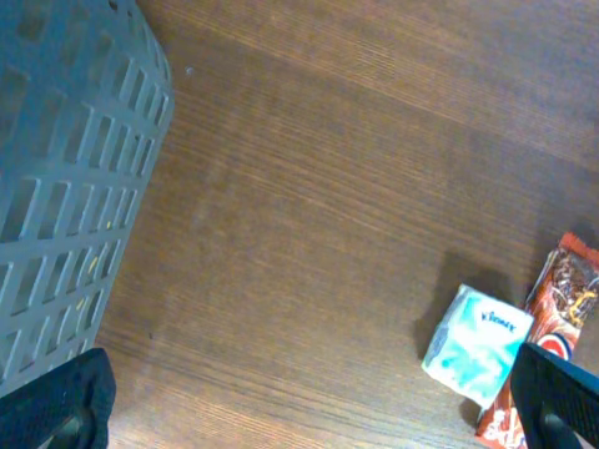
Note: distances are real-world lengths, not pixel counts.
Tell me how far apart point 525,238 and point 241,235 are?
23.0 centimetres

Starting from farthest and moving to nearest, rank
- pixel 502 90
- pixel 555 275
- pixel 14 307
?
1. pixel 502 90
2. pixel 555 275
3. pixel 14 307

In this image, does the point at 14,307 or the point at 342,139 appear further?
the point at 342,139

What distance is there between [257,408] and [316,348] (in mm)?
69

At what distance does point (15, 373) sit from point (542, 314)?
0.339m

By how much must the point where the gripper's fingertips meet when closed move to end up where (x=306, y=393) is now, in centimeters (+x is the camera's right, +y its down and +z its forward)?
(0.3, 10.3, 23.3)

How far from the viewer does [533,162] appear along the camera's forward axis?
12.52 inches

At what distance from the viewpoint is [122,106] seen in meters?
0.220

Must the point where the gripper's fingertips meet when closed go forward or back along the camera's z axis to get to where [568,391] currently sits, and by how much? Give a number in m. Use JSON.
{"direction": "back", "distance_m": 0.023}

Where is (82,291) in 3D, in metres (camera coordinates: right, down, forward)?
(-0.132, 0.041, 0.251)

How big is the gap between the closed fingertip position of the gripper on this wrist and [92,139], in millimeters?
165

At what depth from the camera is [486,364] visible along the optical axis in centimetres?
28.8

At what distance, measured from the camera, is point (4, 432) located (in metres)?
0.067

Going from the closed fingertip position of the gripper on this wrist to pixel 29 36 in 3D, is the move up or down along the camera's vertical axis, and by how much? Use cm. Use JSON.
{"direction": "up", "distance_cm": 9.8}

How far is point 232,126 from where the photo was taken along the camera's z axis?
13.01 inches

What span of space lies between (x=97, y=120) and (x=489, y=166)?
279 mm

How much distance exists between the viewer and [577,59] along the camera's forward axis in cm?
31.6

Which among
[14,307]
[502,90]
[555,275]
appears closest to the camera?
[14,307]

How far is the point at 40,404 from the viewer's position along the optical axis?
0.244 feet

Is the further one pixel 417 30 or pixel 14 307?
pixel 417 30

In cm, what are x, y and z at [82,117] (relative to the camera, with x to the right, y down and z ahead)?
(-9.7, -4.8, 18.5)

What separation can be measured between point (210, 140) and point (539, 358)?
294 millimetres

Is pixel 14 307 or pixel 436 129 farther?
pixel 436 129

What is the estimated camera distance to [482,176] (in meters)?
0.320

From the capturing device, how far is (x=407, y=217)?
323mm

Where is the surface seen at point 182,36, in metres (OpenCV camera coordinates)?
(-0.095, -0.153, 0.332)

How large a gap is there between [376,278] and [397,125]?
12.5cm
